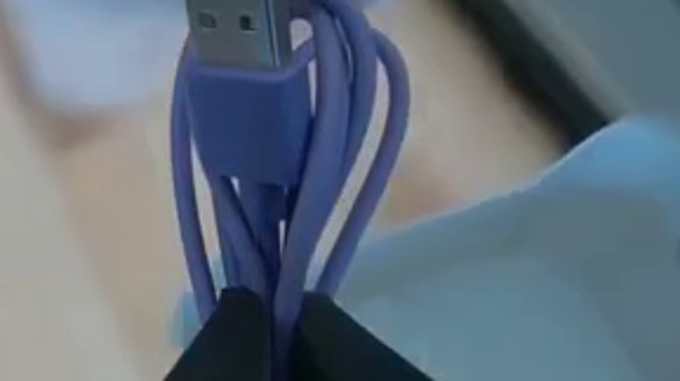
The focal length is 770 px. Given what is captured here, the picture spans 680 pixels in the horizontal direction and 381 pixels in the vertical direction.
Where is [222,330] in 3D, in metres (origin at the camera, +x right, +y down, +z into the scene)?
(-0.014, 0.016, 0.089)

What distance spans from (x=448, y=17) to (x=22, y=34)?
0.22 meters

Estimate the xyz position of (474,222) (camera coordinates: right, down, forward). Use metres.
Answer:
(0.047, 0.012, 0.291)

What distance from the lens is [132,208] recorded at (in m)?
0.31

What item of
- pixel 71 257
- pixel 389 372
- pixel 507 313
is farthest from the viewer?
pixel 507 313

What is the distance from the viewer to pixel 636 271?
1.045 feet

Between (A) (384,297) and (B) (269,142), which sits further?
(A) (384,297)

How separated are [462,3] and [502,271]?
153 mm

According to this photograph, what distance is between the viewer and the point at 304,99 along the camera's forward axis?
0.10 meters

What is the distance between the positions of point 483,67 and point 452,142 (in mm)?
53

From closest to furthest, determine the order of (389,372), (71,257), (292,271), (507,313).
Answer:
(389,372) → (292,271) → (71,257) → (507,313)

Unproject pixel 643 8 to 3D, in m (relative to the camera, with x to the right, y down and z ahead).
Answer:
(0.715, -0.439, 1.980)

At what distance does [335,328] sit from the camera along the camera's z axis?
9.2 centimetres

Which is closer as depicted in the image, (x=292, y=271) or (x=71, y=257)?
(x=292, y=271)

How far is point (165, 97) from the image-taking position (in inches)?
13.42

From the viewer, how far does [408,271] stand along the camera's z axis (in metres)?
0.30

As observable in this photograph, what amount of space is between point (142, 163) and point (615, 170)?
18.5cm

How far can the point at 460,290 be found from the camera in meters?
0.33

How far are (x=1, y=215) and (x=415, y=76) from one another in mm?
207

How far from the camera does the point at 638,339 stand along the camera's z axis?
0.33 metres

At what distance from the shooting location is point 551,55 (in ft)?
1.27

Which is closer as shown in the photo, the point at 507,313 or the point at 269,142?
the point at 269,142

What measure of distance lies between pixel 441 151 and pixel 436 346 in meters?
0.10
